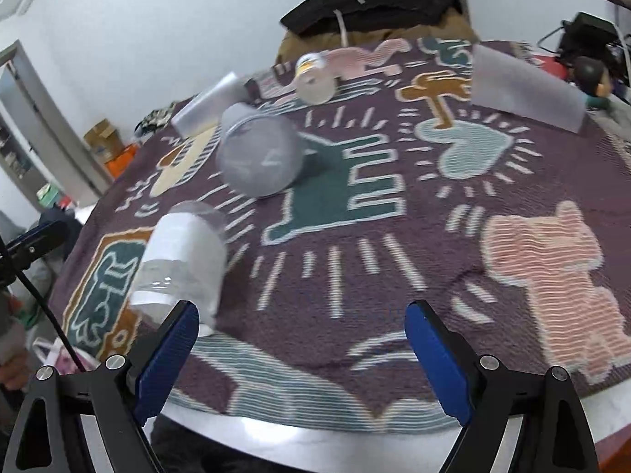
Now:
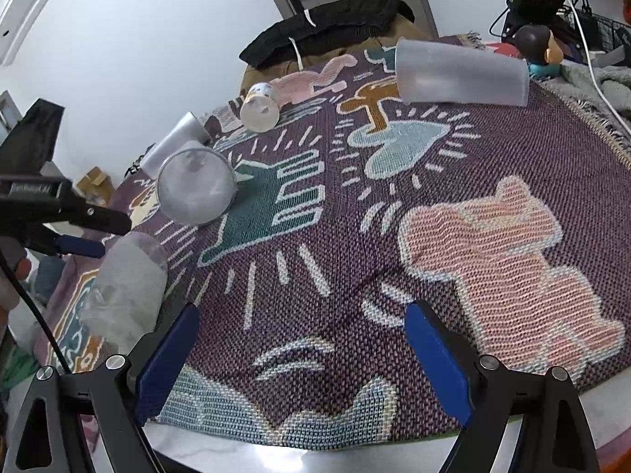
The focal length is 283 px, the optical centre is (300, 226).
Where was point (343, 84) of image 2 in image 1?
[396, 68]
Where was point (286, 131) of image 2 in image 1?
[343, 108]
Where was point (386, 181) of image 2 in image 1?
[463, 183]
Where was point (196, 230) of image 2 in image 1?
[253, 202]
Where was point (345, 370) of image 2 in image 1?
hidden
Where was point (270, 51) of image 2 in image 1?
[314, 20]
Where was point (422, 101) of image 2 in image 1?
[484, 106]
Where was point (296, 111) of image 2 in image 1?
[349, 88]
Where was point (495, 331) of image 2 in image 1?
[555, 333]
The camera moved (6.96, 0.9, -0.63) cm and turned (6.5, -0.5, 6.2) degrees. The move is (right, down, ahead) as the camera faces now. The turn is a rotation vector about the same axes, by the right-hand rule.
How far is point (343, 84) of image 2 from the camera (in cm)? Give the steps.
Match in image 1: (396, 68)
Lens distortion: too large to triangulate
Estimated depth ~ 47.0 cm
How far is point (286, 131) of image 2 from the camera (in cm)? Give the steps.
Match in image 1: (343, 108)
Lens distortion: too large to triangulate
Estimated depth ~ 39.9 cm
